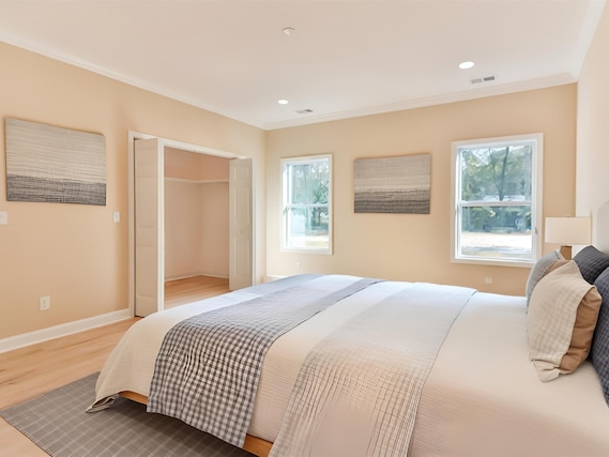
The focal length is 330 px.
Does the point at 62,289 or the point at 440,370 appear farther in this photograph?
the point at 62,289

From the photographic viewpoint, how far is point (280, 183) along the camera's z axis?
5.72 metres

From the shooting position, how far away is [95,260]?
12.0ft

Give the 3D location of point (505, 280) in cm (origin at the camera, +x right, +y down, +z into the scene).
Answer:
(244, 64, 397)

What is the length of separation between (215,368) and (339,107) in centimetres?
408

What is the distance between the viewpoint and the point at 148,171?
153 inches

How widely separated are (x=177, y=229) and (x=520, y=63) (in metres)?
5.84

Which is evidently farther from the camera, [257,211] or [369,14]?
[257,211]

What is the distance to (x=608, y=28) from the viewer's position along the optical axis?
87.5 inches

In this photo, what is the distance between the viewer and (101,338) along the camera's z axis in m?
3.31

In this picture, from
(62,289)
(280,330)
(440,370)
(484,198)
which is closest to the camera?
(440,370)

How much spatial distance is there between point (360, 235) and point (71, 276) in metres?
3.56

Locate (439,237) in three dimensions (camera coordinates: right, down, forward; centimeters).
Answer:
(179, 11, 436)

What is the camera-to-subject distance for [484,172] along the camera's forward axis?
4.15 m

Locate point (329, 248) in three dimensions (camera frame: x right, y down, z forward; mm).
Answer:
(397, 321, 5256)

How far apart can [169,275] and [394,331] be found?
550 centimetres

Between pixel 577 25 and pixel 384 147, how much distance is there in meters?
2.39

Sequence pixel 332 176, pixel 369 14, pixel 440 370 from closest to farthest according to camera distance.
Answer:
pixel 440 370
pixel 369 14
pixel 332 176

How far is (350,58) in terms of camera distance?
3.29m

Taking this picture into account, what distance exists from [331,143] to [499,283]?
303 centimetres

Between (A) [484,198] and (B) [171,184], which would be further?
(B) [171,184]

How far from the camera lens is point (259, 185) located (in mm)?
5759

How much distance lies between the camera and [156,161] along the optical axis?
3.83m
